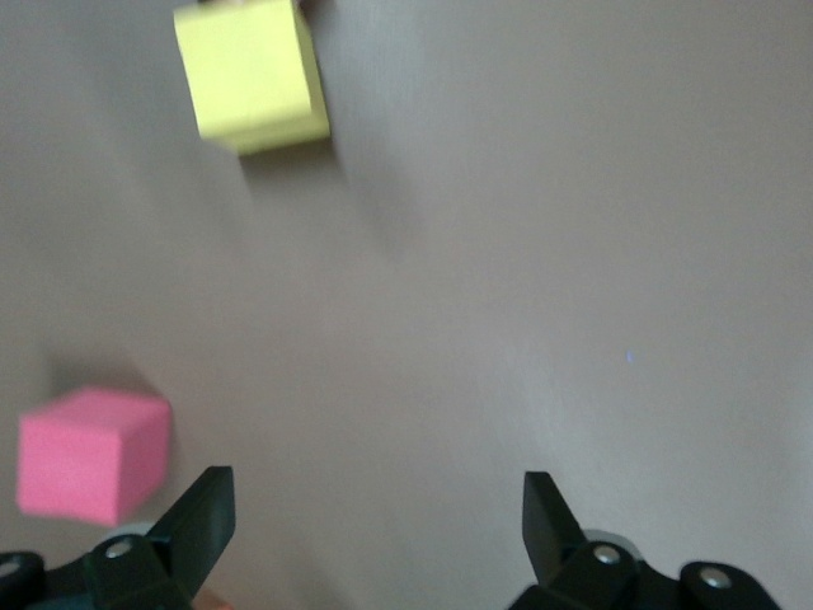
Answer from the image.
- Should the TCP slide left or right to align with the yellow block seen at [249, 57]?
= left
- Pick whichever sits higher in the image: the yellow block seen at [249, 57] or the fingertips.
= the yellow block seen at [249, 57]
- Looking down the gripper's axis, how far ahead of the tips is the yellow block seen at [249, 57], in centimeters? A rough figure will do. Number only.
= 11
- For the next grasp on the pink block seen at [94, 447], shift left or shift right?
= left
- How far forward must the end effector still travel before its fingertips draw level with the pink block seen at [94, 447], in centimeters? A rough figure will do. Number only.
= 13
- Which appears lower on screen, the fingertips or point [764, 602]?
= point [764, 602]
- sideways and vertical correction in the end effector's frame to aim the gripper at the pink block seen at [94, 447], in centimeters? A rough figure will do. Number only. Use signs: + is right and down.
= (-18, 3)
